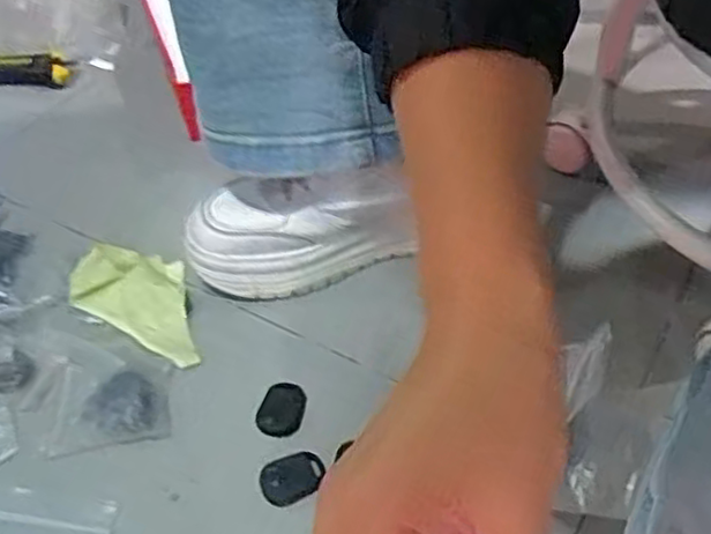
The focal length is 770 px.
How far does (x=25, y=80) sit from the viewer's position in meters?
0.800

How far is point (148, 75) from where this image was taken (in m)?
0.817

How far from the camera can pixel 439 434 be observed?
21.3cm

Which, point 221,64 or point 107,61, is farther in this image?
point 107,61

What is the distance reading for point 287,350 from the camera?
1.810 ft

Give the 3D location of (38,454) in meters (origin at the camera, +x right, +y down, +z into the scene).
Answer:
(-0.199, 0.118, 0.496)

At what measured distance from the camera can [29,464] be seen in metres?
0.491

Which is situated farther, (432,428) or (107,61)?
(107,61)

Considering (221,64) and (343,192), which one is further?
(343,192)

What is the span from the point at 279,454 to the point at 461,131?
30.1 cm

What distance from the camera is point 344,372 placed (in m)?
0.533

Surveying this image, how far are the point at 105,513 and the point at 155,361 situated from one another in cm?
11.4

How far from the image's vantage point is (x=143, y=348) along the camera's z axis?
1.813ft

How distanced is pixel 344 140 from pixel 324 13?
0.079m

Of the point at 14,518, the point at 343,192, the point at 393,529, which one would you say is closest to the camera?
the point at 393,529

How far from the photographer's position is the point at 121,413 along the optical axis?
1.632 feet

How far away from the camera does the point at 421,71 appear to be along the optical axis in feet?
0.877

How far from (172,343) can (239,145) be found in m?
0.154

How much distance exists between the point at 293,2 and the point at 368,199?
14.0 centimetres

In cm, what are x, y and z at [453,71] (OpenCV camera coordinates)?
(3.3, -6.6, 25.9)

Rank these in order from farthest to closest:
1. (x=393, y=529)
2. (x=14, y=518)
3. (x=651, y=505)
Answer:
1. (x=14, y=518)
2. (x=651, y=505)
3. (x=393, y=529)

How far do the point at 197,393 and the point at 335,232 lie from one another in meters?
0.146

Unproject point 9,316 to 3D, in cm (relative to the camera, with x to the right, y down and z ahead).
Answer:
(-25.1, 3.6, 57.4)
